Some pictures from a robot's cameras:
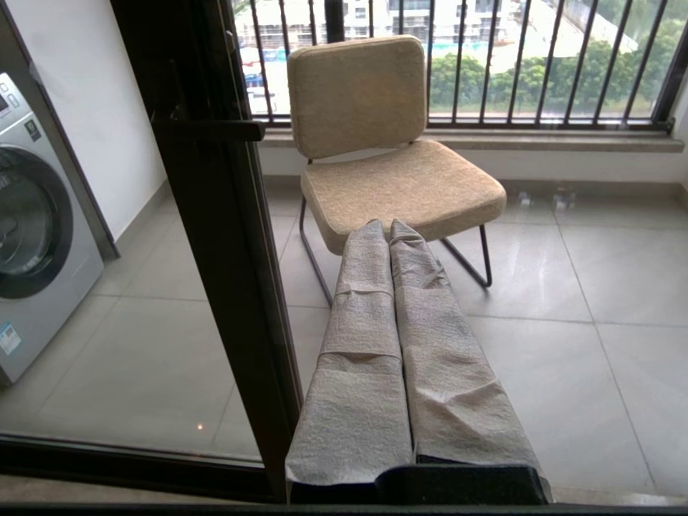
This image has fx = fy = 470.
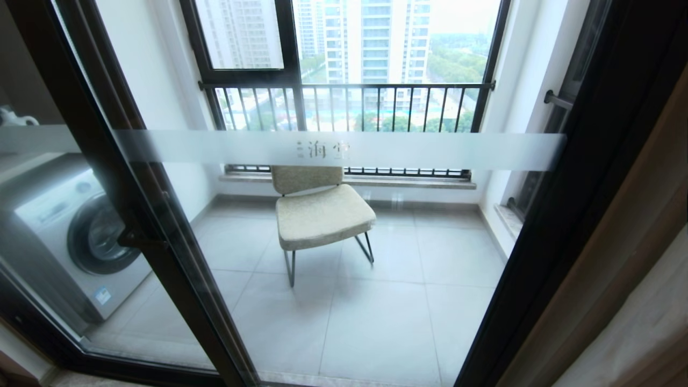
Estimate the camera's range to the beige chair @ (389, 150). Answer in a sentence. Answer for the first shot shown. I'd say 1.77 m.
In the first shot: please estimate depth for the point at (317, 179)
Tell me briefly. Looks like 1.62 m.
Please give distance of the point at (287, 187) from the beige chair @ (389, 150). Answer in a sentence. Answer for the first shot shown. That's roughly 0.67 m.
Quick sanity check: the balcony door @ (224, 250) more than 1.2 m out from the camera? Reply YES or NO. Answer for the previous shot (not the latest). NO
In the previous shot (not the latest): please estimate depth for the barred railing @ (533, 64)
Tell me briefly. Roughly 1.92 m from the viewpoint.
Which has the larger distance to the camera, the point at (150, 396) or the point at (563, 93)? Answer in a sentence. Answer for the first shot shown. The more distant is the point at (563, 93).
